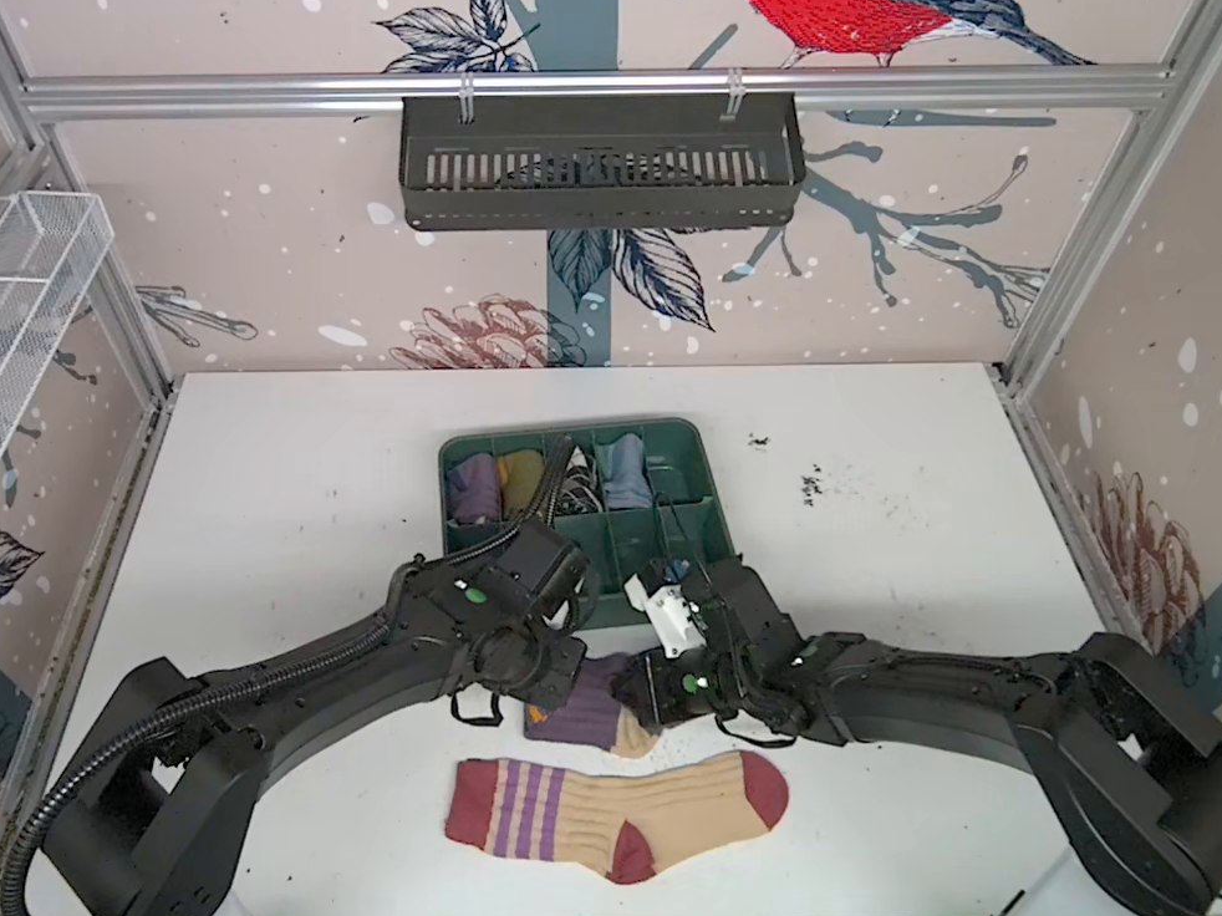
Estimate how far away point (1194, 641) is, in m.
0.941
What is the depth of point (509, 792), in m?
0.862
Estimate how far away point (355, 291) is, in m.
1.176
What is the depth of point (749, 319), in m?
1.214
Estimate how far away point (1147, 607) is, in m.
1.015
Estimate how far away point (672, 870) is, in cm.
82.9
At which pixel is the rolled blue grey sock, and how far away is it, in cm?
(627, 486), 102.1 cm
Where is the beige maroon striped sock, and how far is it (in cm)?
(626, 825), 84.4 cm
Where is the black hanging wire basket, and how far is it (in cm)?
(569, 169), 107.4 cm
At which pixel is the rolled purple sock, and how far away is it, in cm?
(480, 484), 102.3 cm
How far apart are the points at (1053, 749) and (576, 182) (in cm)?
79.3
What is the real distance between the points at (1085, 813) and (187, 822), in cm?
45.5
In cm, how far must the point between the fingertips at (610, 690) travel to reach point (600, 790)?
9.5
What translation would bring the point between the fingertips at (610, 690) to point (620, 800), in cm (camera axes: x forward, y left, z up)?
-3.9, -0.7, -9.5
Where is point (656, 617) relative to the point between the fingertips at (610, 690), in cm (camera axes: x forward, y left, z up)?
-5.7, -3.9, 8.2
